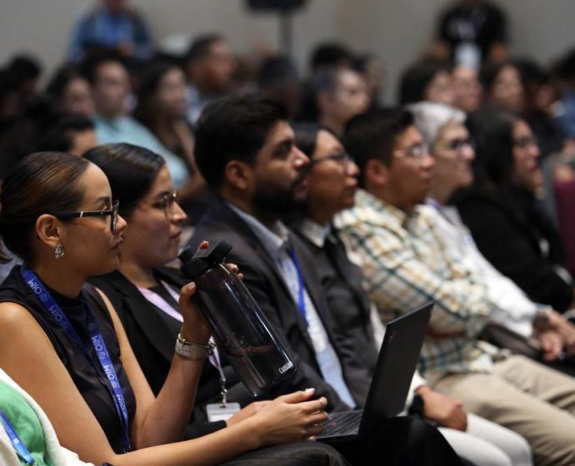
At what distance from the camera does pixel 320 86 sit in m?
9.17

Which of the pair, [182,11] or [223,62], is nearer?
[223,62]

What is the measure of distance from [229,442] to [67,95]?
5.22m

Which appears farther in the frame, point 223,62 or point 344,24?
point 344,24

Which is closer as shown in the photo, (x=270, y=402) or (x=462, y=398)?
(x=270, y=402)

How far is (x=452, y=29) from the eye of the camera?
47.9ft

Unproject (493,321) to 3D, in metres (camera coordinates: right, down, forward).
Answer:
(0.74, 0.32, 5.77)

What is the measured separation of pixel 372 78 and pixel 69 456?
29.9 feet

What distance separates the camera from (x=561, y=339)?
231 inches

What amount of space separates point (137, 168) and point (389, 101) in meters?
11.7

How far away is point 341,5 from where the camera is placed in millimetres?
15512

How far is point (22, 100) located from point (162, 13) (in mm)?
5061

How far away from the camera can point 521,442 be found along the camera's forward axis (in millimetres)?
4759

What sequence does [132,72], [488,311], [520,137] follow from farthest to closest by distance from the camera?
[132,72] > [520,137] > [488,311]

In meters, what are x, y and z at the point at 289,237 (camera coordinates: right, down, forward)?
(0.01, 0.01, 4.79)

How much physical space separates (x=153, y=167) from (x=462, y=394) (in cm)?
157

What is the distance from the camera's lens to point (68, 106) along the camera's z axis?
27.0 feet

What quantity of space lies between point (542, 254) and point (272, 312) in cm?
268

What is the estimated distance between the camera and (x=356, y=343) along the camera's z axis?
4.77 m

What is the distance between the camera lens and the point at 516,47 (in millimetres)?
14940

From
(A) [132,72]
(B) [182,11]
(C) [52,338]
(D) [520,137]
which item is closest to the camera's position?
(C) [52,338]

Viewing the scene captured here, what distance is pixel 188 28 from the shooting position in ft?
46.2

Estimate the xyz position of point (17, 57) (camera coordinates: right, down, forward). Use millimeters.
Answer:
(-1651, -1076, 9849)
